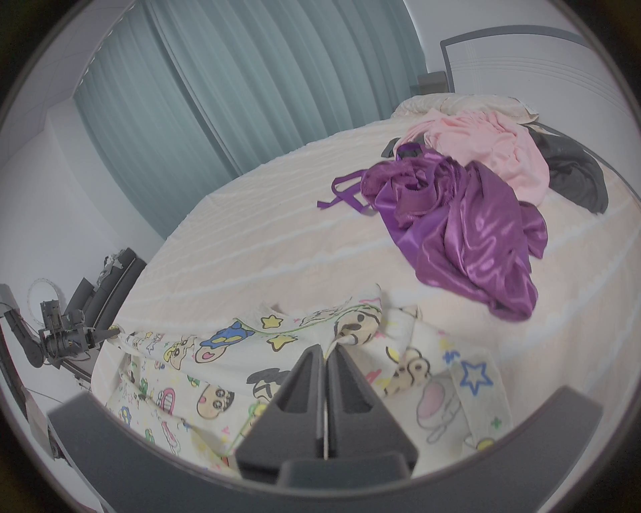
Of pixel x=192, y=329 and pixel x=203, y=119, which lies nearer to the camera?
Depth-wise, of pixel x=192, y=329 and pixel x=203, y=119, the nearer is pixel x=192, y=329.
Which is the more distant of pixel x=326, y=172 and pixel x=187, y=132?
As for pixel x=326, y=172 and pixel x=187, y=132, the farther away is pixel x=187, y=132.
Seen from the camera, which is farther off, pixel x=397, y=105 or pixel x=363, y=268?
In terms of distance to the camera, between pixel x=397, y=105 and pixel x=363, y=268 the larger belongs to pixel x=397, y=105.
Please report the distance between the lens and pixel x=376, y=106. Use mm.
The range from the camera to pixel x=376, y=106 is 1004 mm.
